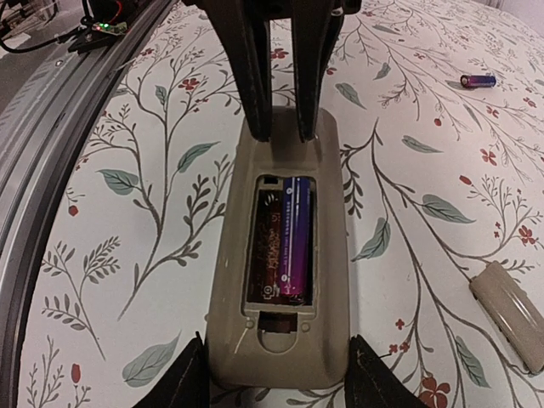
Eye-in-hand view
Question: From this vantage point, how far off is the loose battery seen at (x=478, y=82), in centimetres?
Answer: That's 19.2 cm.

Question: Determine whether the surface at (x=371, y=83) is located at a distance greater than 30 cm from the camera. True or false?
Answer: false

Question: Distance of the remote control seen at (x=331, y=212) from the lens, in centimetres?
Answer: Around 11.1 cm.

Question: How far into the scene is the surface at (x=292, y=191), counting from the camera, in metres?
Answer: It's roughly 0.108 m from the lens.

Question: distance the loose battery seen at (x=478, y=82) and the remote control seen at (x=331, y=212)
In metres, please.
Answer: 0.205 m or so.

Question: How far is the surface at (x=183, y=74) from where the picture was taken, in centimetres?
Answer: The depth is 20.6 cm.

